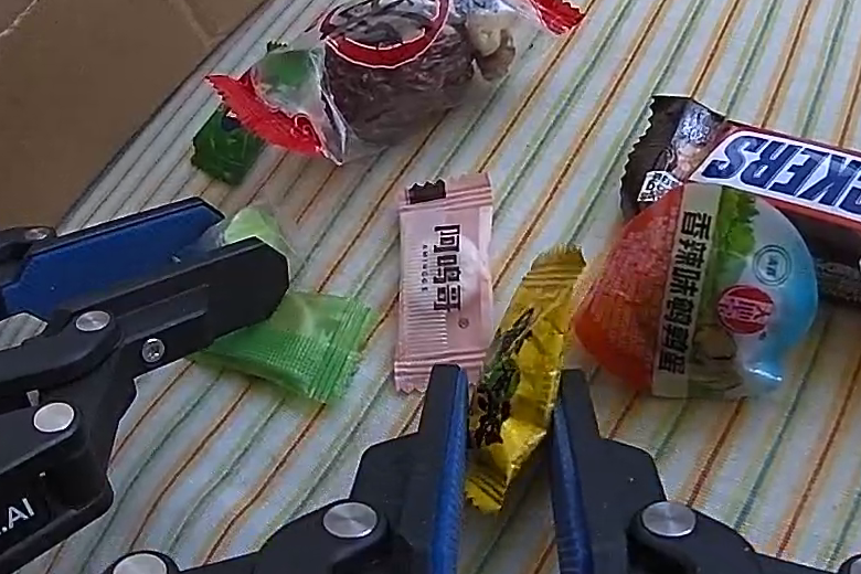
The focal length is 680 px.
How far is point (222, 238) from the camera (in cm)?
15.6
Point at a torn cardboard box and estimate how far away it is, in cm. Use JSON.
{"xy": [141, 18], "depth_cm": 18.0}
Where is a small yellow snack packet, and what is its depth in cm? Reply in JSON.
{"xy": [522, 338], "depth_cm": 11.2}
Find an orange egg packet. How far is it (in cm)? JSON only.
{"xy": [699, 294], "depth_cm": 11.4}
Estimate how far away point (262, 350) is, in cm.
13.9
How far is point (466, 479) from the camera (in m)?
0.11
